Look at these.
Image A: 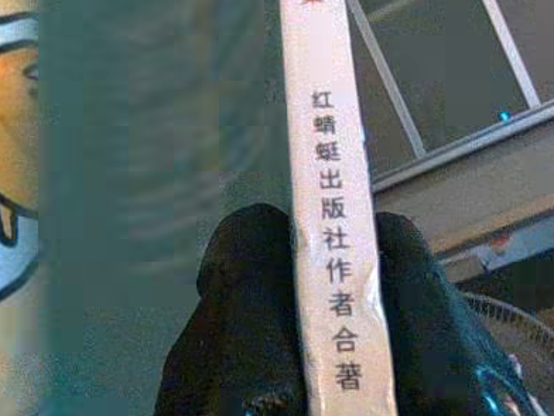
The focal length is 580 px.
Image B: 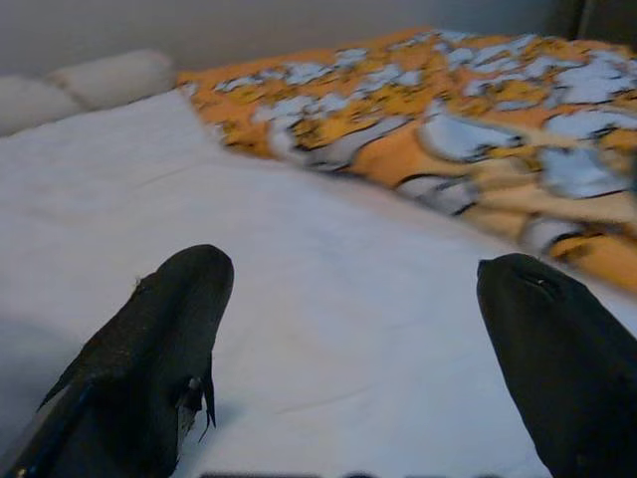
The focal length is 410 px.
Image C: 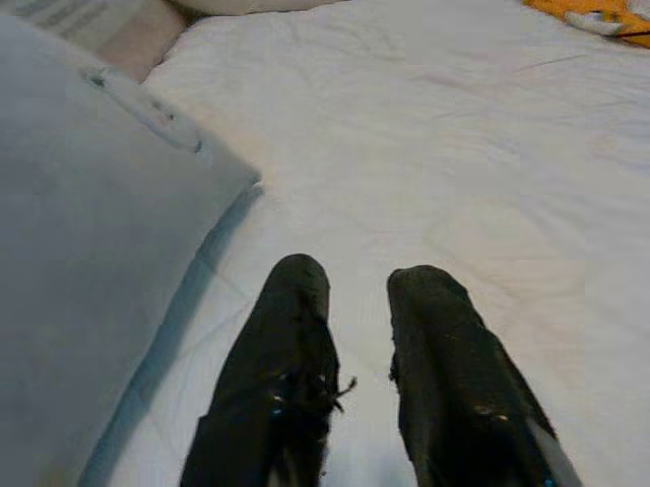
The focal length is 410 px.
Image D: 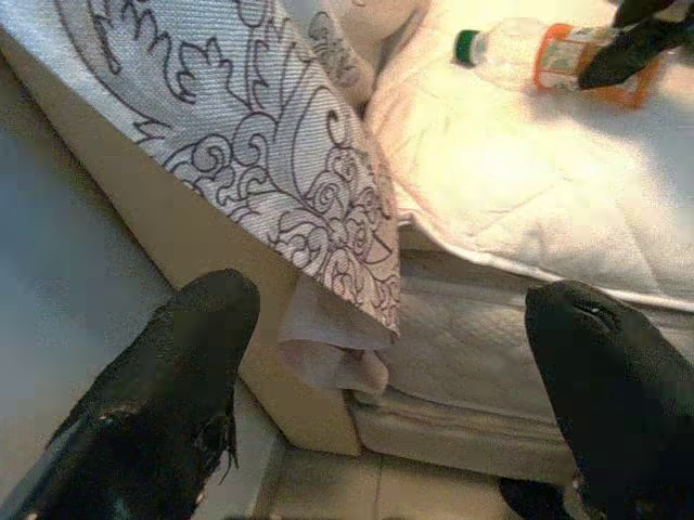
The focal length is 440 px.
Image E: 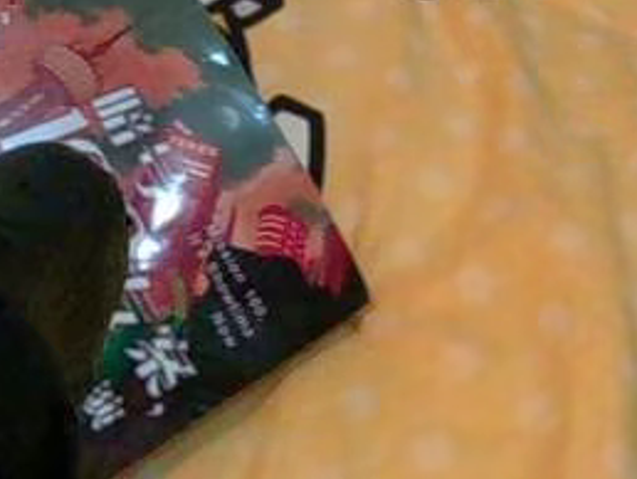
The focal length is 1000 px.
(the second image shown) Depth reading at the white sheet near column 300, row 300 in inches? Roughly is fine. roughly 15 inches
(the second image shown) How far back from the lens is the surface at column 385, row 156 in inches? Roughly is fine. roughly 19 inches
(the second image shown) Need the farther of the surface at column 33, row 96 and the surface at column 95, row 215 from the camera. the surface at column 33, row 96
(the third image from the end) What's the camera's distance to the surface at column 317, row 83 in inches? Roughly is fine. roughly 22 inches
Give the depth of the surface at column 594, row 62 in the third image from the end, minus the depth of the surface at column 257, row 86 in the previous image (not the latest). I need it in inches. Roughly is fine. 14 inches
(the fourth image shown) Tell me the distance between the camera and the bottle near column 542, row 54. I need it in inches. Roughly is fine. roughly 15 inches
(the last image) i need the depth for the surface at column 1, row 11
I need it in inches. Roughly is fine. roughly 10 inches
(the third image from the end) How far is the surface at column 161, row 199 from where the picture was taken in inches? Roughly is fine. roughly 10 inches
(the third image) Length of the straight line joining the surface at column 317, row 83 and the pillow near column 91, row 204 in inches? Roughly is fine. roughly 17 inches
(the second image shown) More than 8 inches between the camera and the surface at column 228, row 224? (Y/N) Y
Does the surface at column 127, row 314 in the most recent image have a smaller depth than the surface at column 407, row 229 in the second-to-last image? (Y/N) Y
